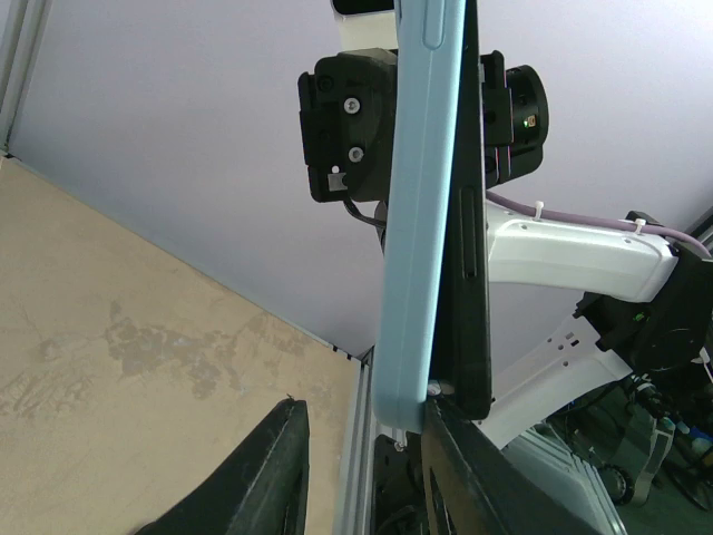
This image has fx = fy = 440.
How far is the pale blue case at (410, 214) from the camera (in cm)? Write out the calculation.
True size ≈ 1.1 cm
Opposite edges: (388, 213), (446, 216)
Size in pixels = √((446 - 388)² + (216 - 213)²) = 58 px
Distance from the camera = focal length × true size / size in pixels = 440 × 1.1 / 58 = 8.3 cm
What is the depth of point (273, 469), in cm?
6.9
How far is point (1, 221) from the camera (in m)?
0.549
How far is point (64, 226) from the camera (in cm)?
60.4
